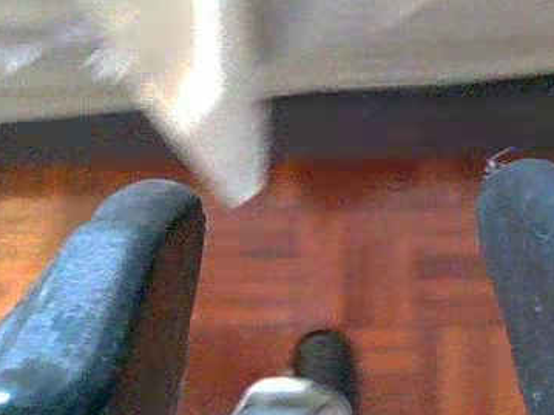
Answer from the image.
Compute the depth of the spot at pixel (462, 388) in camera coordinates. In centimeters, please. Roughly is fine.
Around 62 cm
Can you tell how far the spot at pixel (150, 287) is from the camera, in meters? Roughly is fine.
Around 0.07 m
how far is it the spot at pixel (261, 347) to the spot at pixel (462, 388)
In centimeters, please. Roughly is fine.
Around 22 cm
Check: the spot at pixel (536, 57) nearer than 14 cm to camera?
No
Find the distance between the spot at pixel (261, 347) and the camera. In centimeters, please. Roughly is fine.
Around 67 cm
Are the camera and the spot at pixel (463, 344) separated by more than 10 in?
Yes
